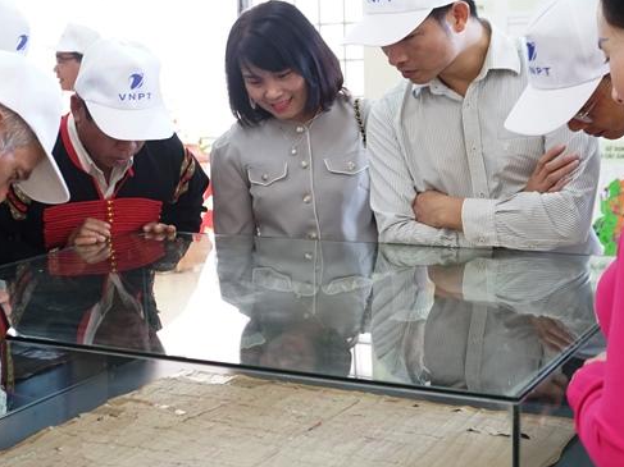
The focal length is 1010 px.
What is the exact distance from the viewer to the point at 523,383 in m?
1.19

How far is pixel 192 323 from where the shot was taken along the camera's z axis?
1.65m

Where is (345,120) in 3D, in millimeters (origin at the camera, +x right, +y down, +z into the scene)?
(84, -288, 2621)

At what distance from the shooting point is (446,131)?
7.76 feet

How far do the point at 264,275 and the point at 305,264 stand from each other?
0.39 feet

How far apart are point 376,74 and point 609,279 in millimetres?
3801

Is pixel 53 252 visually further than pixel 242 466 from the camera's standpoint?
Yes

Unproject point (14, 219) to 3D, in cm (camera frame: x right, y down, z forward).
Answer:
(-73, -3, 245)

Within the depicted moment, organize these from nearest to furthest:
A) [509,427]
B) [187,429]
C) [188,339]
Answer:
1. [509,427]
2. [188,339]
3. [187,429]

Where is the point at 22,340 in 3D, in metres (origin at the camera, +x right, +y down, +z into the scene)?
(-0.47, 0.18, 1.63)

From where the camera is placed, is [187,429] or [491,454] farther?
[187,429]

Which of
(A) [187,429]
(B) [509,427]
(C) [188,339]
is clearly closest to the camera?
(B) [509,427]

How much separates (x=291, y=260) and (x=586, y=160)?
66 cm

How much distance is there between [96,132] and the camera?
247 centimetres

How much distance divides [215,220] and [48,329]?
1.11 m

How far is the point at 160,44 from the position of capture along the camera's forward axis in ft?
19.6

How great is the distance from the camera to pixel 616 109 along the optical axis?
173 cm

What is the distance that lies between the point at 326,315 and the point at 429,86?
90 centimetres

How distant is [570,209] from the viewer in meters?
2.16

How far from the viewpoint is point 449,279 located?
6.17 feet

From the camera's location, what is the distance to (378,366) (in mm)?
1322

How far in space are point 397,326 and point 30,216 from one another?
1.23m

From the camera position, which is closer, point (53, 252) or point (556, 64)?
point (556, 64)
